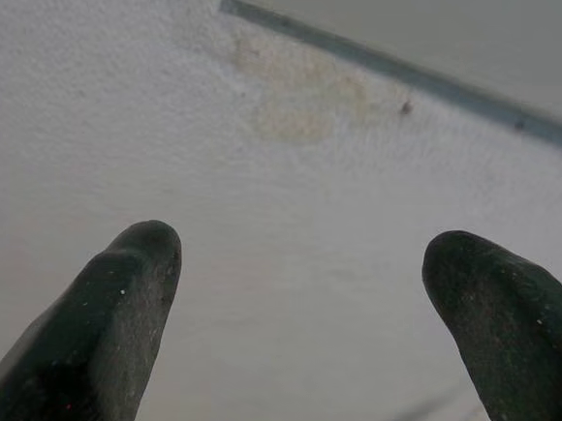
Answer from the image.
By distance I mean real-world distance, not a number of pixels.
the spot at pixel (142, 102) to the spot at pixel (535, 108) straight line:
0.178 m
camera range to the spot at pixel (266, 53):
0.166 m
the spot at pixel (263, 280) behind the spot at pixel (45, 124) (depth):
0.059 m
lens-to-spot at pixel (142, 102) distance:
0.180 m
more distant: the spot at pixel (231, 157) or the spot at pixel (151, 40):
The spot at pixel (231, 157)
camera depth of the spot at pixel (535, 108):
0.176 m
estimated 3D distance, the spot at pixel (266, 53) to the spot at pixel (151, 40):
0.049 m
